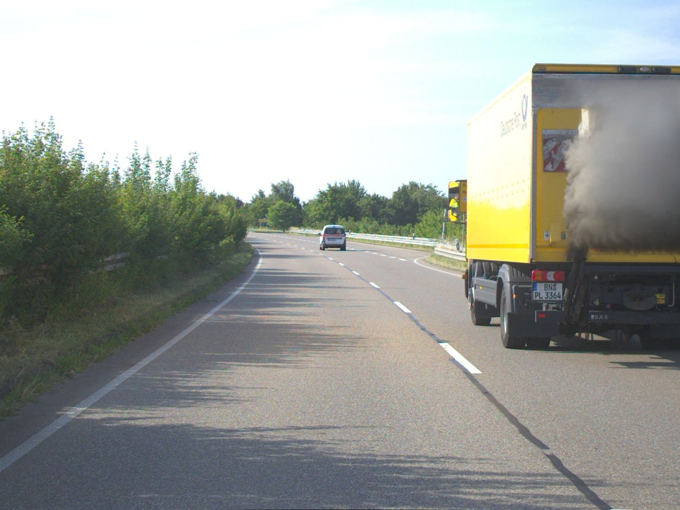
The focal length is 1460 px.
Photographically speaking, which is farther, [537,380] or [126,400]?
[537,380]

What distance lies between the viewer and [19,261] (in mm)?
16396

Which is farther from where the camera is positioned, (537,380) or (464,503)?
(537,380)

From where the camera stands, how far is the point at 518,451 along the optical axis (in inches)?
401

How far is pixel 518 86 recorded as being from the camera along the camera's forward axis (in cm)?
1531

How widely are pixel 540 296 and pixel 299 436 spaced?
7.20 metres

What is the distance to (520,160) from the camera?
18655mm

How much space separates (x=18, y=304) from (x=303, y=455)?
24.0 feet

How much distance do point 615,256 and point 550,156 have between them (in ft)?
4.11

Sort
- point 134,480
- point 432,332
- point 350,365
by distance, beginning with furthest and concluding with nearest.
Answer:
point 432,332
point 350,365
point 134,480

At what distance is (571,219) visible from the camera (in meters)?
15.4

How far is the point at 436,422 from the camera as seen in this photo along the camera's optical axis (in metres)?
11.8

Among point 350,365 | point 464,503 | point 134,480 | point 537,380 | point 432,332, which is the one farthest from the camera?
point 432,332

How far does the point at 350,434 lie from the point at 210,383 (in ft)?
12.4

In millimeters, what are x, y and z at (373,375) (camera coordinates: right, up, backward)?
(360, -1279, -15515)

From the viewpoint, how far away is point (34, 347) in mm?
15886

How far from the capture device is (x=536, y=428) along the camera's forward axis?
37.6 ft

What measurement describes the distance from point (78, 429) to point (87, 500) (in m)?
2.87

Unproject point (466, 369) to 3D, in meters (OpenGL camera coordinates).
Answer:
(1.42, -1.26, -16.29)

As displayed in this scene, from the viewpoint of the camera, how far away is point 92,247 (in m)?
19.1

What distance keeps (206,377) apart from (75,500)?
684cm

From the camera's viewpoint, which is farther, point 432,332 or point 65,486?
point 432,332

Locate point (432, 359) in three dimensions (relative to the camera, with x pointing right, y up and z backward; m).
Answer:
(1.10, -1.25, -17.50)
